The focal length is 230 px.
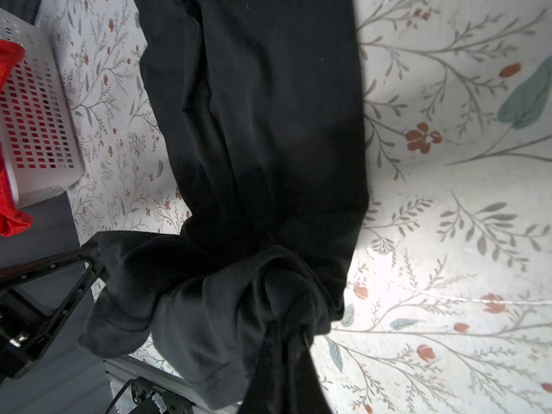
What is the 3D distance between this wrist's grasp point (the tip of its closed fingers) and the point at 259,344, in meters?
0.02

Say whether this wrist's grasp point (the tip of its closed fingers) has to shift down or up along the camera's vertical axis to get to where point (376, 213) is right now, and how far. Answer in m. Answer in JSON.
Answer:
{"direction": "up", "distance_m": 0.044}

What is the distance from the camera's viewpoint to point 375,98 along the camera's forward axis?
0.15m

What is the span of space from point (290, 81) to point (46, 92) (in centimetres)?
52.0

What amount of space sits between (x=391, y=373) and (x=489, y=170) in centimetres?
15.6

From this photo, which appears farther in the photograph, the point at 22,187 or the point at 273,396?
the point at 22,187

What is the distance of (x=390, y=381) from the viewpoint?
7.20 inches

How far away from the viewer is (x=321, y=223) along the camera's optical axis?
0.578 ft

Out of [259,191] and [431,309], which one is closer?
[431,309]

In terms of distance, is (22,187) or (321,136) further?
(22,187)

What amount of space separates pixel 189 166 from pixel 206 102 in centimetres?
6.9

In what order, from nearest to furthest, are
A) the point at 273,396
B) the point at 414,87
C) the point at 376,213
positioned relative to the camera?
1. the point at 273,396
2. the point at 414,87
3. the point at 376,213

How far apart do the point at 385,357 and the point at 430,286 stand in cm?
6.8

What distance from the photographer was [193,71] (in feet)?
0.73

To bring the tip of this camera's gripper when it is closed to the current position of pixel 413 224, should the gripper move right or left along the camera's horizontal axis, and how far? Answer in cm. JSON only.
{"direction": "right", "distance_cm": 9.1}

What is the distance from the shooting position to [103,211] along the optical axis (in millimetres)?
463

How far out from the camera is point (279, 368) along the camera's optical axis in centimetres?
6.9

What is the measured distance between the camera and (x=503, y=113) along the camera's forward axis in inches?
4.71

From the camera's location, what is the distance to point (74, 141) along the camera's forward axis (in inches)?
18.45

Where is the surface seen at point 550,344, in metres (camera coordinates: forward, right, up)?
(0.125, 0.154, -0.072)

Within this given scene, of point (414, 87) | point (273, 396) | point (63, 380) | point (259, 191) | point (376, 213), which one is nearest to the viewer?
point (273, 396)

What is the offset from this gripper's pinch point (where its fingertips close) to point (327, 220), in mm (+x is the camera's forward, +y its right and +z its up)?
(79, 35, 39)

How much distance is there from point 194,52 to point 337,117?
152mm

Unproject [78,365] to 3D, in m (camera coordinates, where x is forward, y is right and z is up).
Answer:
(0.599, -0.481, -0.364)

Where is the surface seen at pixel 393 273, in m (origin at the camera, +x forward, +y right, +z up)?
(0.168, 0.087, -0.045)

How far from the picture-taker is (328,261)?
0.567ft

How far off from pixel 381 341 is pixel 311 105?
18.0 cm
